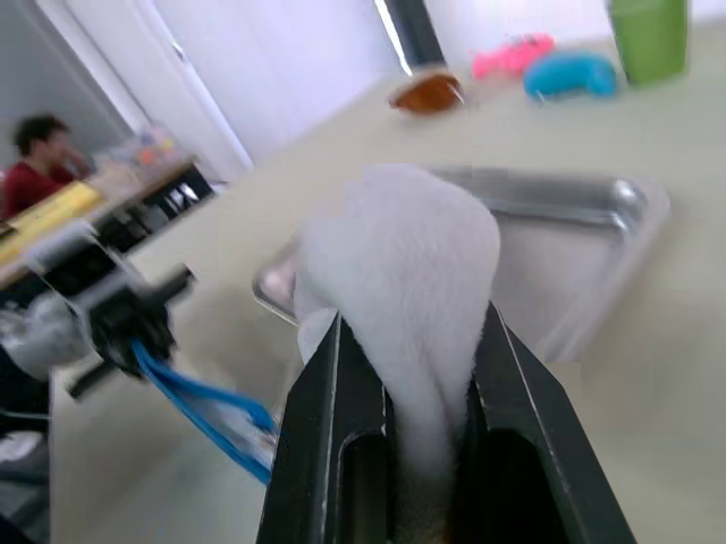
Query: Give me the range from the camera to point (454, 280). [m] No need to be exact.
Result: 0.07 metres.
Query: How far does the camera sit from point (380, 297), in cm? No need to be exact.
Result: 6 centimetres.
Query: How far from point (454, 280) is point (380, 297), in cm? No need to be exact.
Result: 1 centimetre.
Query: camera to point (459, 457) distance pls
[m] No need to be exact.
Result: 0.06 metres.
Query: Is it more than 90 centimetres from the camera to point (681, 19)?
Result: Nope.
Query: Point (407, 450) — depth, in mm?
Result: 61 millimetres.
